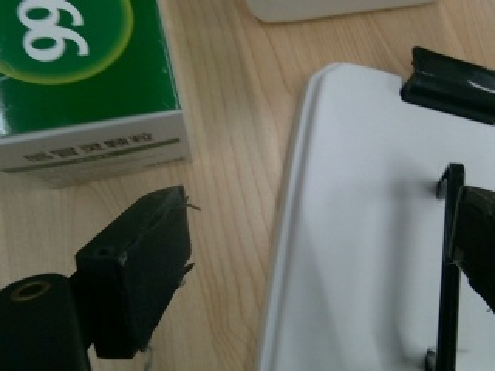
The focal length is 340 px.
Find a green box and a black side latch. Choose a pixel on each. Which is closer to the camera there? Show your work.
Green box: pixel (76, 121), depth ≈ 11.5 cm
Black side latch: pixel (454, 87), depth ≈ 20.1 cm
Depths: 11.5 < 20.1
Closer: green box
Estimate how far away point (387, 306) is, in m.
0.179
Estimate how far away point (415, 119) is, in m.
0.202
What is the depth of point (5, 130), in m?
0.110
